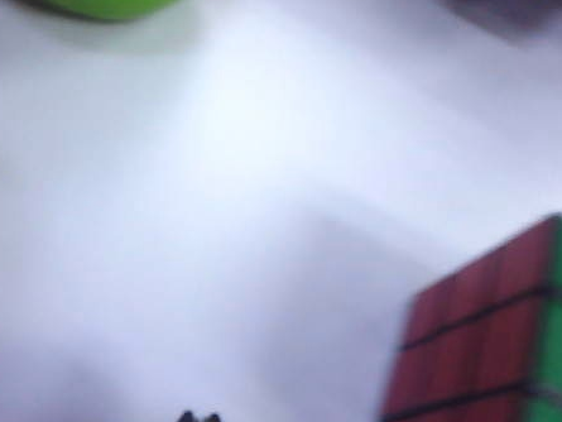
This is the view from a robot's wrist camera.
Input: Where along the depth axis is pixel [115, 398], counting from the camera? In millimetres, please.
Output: 129 millimetres
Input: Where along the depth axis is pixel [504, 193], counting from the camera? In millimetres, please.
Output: 195 millimetres
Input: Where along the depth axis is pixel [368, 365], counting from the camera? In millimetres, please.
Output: 152 millimetres
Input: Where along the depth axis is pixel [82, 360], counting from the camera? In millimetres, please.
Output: 130 millimetres
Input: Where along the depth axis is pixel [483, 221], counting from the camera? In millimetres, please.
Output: 187 millimetres
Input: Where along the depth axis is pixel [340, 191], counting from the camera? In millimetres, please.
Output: 174 millimetres
